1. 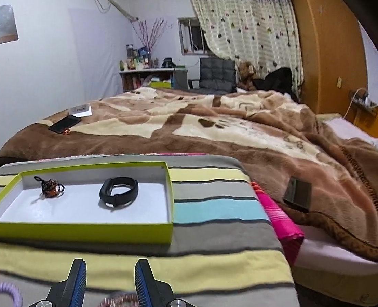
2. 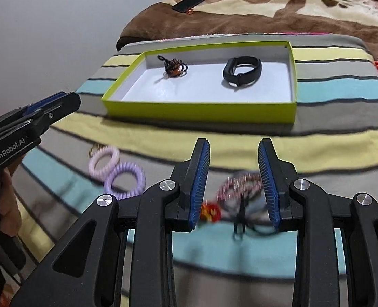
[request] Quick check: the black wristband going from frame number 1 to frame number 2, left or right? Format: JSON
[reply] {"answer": "right"}
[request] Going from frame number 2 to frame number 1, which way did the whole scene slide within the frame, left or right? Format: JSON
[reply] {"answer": "left"}
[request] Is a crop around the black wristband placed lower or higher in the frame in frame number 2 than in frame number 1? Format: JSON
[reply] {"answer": "higher"}
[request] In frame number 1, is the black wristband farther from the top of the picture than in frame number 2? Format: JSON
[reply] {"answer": "yes"}
